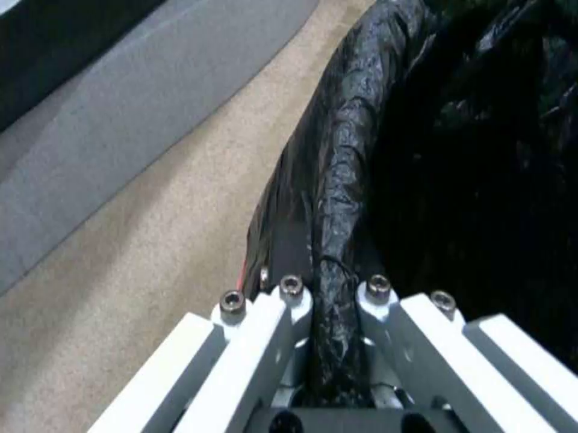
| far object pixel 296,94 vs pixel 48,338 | Pixel 296,94. |
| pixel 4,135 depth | 0.35 meters. |
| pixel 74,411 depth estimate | 0.37 meters. |
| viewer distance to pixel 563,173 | 0.17 meters. |
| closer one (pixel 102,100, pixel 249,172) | Pixel 102,100. |
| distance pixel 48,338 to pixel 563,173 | 0.58 meters. |
